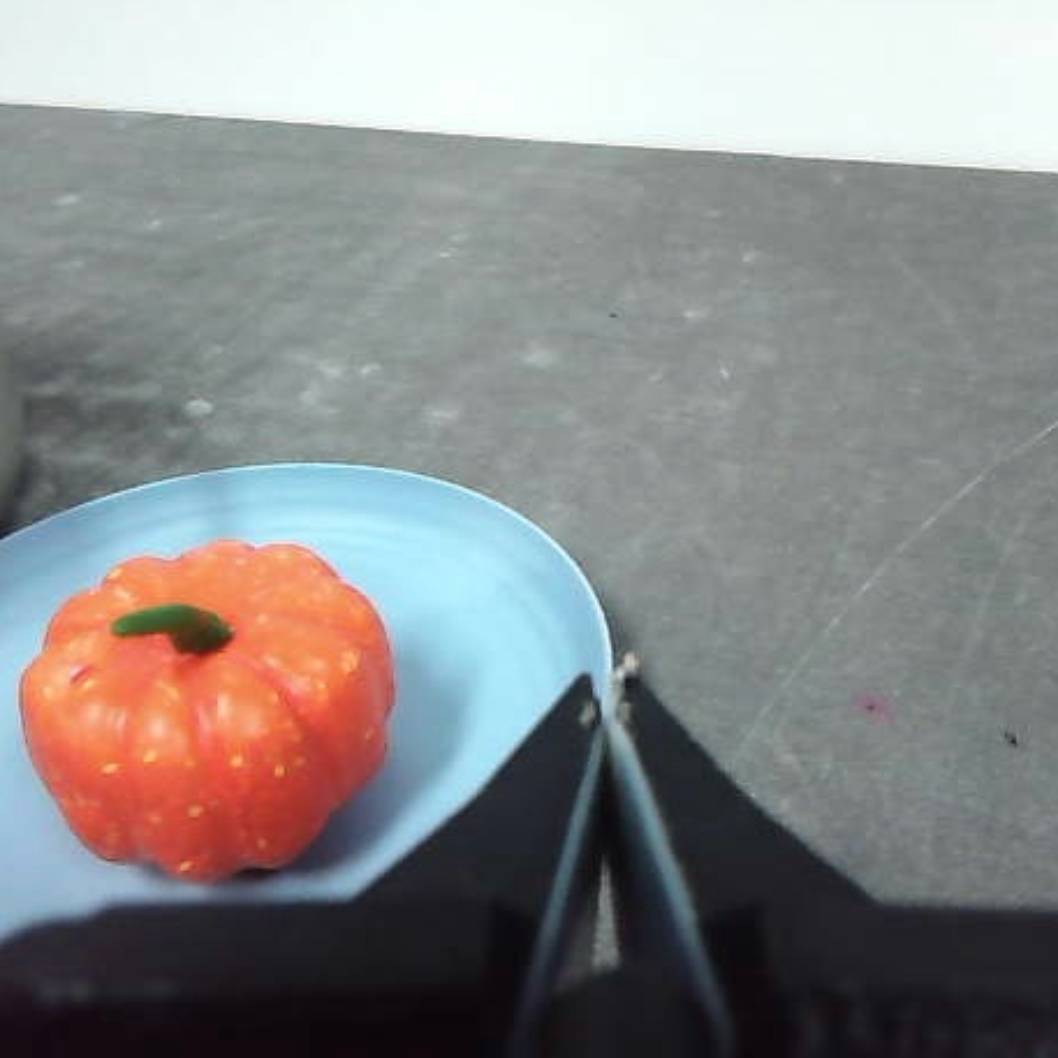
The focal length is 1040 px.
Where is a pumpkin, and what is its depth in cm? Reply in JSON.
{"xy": [209, 688], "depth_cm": 22.1}
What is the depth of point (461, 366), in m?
0.465
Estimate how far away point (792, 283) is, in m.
0.540
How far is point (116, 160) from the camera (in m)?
0.714
